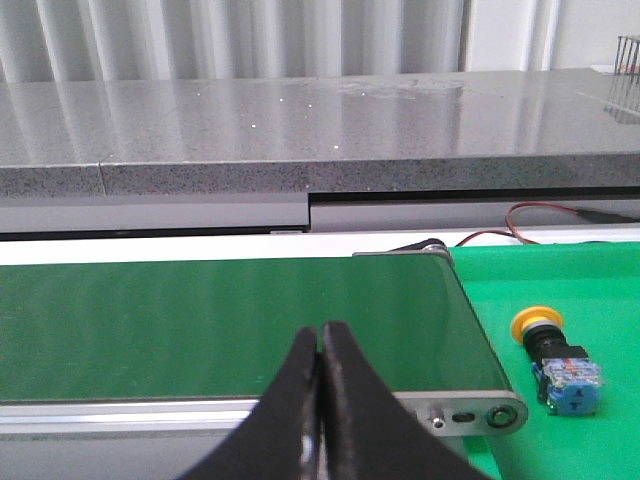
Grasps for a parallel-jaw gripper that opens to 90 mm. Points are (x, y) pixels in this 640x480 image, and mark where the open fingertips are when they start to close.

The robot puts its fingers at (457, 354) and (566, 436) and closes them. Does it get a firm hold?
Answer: No

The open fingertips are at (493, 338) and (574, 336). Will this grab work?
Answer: Yes

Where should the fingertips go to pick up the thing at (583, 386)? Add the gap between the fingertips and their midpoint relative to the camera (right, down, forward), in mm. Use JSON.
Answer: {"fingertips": [[501, 334], [610, 409]], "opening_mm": 90, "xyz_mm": [168, 100, 357]}

